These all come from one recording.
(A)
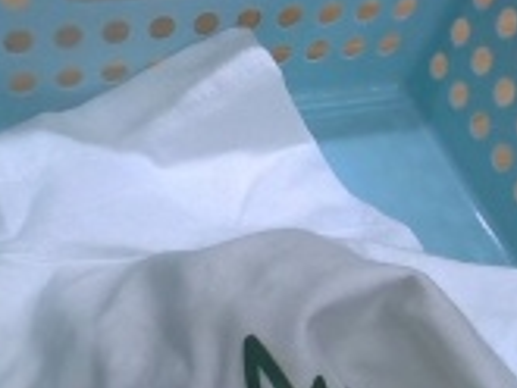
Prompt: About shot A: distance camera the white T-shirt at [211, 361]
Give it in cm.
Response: 11.8 centimeters.

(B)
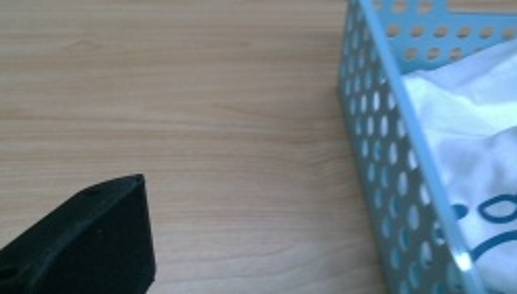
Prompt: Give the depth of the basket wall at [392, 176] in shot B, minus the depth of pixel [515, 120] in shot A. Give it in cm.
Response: -6.0 centimeters.

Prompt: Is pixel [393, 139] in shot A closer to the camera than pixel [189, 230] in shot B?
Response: No.

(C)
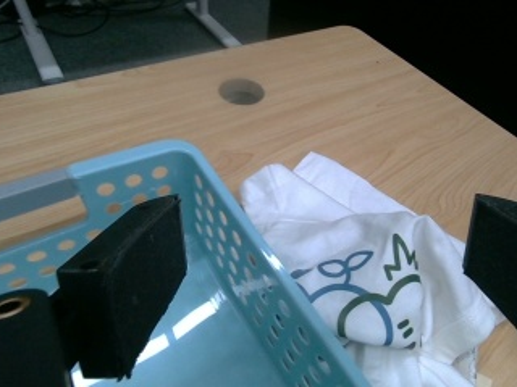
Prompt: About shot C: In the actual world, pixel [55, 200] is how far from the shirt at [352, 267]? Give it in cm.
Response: 16.0 centimeters.

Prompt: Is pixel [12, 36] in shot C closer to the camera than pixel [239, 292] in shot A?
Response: No.

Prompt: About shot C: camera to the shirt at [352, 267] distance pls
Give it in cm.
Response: 18.8 centimeters.

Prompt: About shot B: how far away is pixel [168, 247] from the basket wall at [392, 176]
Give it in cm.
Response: 10.5 centimeters.

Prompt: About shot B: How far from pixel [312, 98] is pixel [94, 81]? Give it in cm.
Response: 12.9 centimeters.

